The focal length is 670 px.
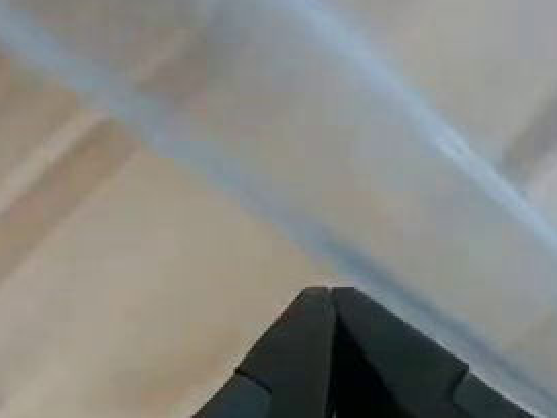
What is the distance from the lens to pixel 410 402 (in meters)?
0.07

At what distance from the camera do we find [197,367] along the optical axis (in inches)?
8.92

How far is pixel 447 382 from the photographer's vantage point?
0.236 ft

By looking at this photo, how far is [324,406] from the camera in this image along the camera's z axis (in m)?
0.07

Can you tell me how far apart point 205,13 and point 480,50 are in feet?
0.32

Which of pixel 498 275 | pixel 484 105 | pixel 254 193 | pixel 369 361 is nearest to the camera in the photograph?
pixel 369 361

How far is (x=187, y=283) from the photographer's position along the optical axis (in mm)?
214

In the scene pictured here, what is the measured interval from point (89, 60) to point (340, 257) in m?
0.11

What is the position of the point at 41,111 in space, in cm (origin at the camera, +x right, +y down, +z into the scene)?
(-6.4, -2.6, 18.0)

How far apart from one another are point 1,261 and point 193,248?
5.7cm

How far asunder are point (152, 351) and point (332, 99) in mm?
101

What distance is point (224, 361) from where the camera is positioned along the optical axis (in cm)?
23.0

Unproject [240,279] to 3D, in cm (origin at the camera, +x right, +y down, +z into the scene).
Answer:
(-1.3, 2.3, 22.1)

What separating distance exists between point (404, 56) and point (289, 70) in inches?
1.58

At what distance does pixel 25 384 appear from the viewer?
0.20 m

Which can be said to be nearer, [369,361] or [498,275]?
[369,361]

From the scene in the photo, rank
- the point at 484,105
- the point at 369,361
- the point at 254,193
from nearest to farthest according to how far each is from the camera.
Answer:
the point at 369,361 → the point at 254,193 → the point at 484,105

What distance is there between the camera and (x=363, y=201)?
9.00 inches

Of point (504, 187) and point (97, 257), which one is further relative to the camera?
point (504, 187)

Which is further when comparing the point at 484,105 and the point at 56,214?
the point at 484,105

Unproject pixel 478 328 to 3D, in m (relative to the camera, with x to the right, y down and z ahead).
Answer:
(0.081, 0.049, 0.269)

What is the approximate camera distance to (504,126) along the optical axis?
0.786 ft

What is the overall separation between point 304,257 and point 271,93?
0.191 feet
